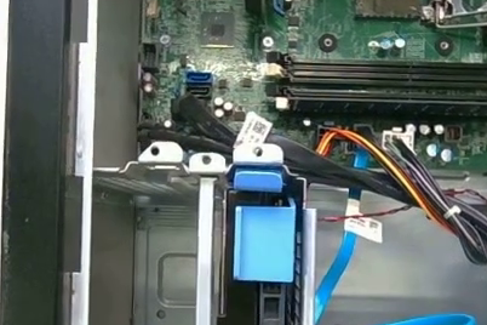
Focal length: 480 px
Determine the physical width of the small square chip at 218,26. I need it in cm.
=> Approximately 2.1 cm.
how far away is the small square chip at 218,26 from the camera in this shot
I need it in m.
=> The small square chip at 218,26 sits about 0.309 m away.
